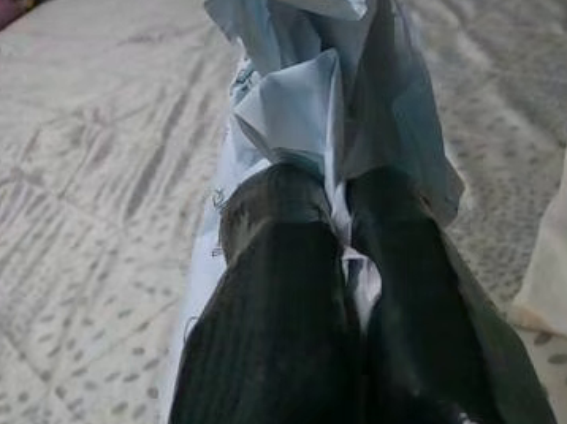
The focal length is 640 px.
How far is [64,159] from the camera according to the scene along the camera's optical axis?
0.588 m

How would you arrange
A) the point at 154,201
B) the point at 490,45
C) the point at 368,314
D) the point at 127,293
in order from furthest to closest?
the point at 490,45, the point at 154,201, the point at 127,293, the point at 368,314

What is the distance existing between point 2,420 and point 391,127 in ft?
0.949

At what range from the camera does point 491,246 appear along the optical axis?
13.12 inches

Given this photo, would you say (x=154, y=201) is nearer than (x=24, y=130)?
Yes

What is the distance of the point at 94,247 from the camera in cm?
43.4

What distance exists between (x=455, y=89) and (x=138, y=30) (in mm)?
573

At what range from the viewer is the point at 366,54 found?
0.099 metres

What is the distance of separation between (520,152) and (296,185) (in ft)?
1.150

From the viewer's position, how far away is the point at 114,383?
12.57 inches

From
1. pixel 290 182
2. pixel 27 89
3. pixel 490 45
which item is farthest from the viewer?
pixel 27 89

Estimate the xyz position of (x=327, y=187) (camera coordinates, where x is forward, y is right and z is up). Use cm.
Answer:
(8.9, 0.6, 0.3)

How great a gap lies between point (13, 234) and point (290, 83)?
440 mm

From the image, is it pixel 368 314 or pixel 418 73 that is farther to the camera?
pixel 418 73

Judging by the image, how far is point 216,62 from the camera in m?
0.710

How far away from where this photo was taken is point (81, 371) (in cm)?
33.4

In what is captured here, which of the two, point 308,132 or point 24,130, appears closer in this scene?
point 308,132

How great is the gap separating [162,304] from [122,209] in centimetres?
13.1

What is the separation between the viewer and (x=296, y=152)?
3.70 inches

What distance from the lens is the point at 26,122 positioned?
708 mm

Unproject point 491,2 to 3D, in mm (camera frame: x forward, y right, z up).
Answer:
(652, 214, 216)

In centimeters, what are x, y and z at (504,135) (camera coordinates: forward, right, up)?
(42.7, 14.6, 5.1)

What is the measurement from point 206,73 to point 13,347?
1.306 feet
